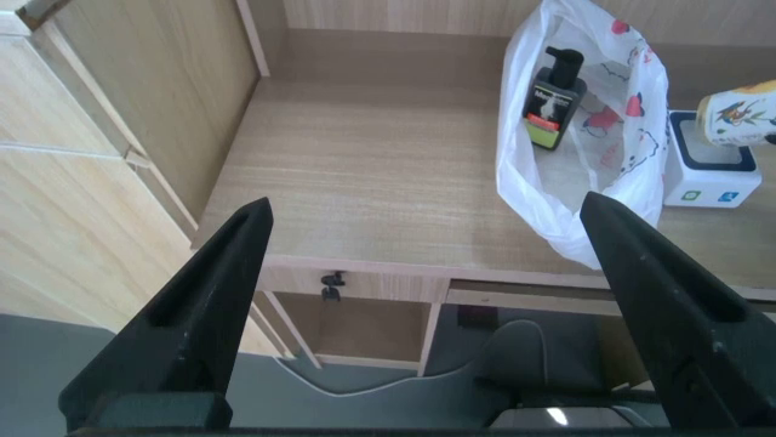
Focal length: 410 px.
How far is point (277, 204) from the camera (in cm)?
49.8
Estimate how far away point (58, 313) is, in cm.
95.2
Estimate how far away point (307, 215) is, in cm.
48.8
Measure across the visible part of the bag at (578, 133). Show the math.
Physical size ≈ 16.8 cm
Edges: (498, 128), (666, 139)
Size in the image = √((666 − 498)² + (139 − 128)²) = 168 px
